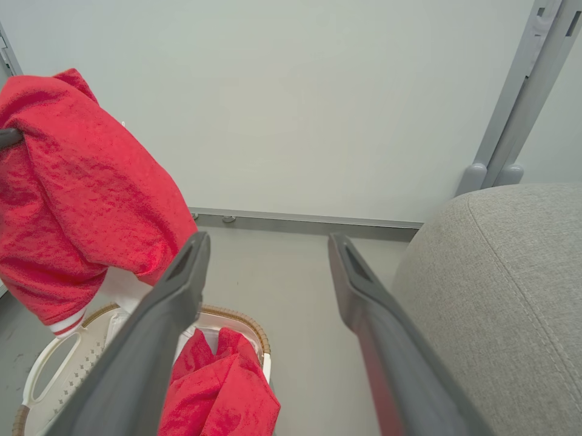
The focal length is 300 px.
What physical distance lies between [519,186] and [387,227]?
45.2 centimetres

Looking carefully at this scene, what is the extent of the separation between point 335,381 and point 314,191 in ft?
1.252

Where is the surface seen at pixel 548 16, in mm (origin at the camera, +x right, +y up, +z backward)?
(390, 306, -464)

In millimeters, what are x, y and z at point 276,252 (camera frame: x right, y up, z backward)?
(-37, -88, -739)

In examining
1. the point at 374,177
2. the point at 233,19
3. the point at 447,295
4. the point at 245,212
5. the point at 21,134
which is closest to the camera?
the point at 21,134

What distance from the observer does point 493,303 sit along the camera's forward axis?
27.1 centimetres

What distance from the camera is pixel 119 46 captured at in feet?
1.713

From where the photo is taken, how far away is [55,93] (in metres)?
0.199

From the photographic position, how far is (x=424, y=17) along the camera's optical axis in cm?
47.6

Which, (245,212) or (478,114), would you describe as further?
(245,212)

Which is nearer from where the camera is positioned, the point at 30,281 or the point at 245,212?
the point at 30,281

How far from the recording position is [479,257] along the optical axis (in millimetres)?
305

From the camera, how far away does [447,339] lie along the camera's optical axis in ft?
0.985

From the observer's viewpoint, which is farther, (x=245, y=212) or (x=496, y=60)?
(x=245, y=212)

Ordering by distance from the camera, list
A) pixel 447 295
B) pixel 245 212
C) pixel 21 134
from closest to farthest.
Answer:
pixel 21 134, pixel 447 295, pixel 245 212

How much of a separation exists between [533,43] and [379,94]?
238 millimetres

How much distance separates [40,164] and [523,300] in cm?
38.6

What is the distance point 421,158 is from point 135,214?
0.558 m

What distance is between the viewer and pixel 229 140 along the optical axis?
2.056 ft

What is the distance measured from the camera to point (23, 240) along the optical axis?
7.72 inches

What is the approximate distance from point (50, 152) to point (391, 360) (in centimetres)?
24.6

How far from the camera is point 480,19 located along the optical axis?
47.2 centimetres

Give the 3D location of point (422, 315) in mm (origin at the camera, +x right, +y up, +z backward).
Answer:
(148, -112, -353)
